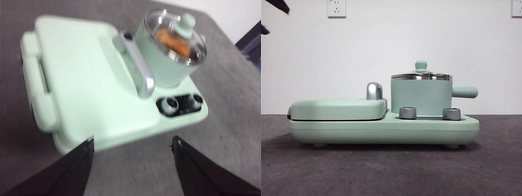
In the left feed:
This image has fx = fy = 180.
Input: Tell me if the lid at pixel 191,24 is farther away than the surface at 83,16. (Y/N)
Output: N
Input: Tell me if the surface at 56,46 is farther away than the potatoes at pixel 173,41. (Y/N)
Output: N
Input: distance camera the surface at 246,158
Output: ~49.7 cm
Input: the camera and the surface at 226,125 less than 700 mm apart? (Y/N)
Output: Y
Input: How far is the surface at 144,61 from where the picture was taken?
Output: ~32.2 cm
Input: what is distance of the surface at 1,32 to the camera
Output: ~37.7 cm
